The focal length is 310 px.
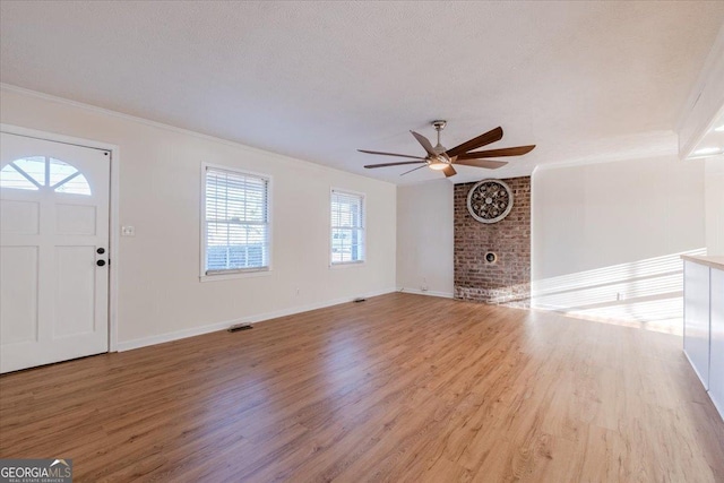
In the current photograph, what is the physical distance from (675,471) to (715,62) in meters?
2.53

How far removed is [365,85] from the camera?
8.41 feet

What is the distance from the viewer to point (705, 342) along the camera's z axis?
8.35 feet

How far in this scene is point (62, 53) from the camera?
2.19 metres

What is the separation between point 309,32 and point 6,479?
2.90m

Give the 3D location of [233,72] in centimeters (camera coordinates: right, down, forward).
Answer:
(-99, -130, 240)

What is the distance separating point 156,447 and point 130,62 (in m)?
2.59

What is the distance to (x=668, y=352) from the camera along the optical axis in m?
3.32

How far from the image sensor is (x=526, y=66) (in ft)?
7.43

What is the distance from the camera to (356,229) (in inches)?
250

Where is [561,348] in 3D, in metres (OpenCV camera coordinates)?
(2.19, 1.18, 3.41)

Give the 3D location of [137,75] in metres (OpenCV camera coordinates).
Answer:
(-1.78, -1.32, 2.46)

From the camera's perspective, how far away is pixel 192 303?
12.6ft

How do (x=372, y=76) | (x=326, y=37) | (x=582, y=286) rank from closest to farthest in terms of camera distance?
(x=326, y=37)
(x=372, y=76)
(x=582, y=286)

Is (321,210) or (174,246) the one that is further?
(321,210)

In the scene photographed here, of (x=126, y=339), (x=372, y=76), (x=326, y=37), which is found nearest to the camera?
(x=326, y=37)

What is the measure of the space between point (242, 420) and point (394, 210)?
5.71 meters

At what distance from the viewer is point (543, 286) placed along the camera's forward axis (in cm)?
536

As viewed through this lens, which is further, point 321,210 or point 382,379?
point 321,210

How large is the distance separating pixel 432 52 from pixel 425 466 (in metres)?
2.52

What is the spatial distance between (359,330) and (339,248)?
7.20 ft

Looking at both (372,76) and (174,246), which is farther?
(174,246)

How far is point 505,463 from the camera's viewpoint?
5.45 ft
